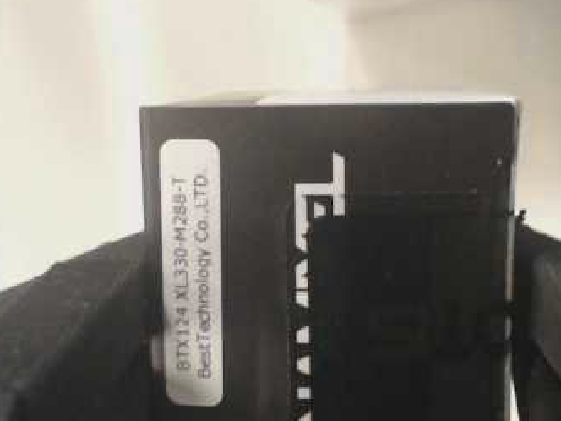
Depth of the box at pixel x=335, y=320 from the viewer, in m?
0.135 metres
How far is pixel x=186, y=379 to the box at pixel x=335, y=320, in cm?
2.1 centimetres
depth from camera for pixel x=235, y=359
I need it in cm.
13.8 centimetres
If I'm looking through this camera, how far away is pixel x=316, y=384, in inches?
5.4 inches
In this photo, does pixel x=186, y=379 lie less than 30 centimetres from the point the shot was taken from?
yes
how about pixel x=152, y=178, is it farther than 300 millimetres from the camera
no
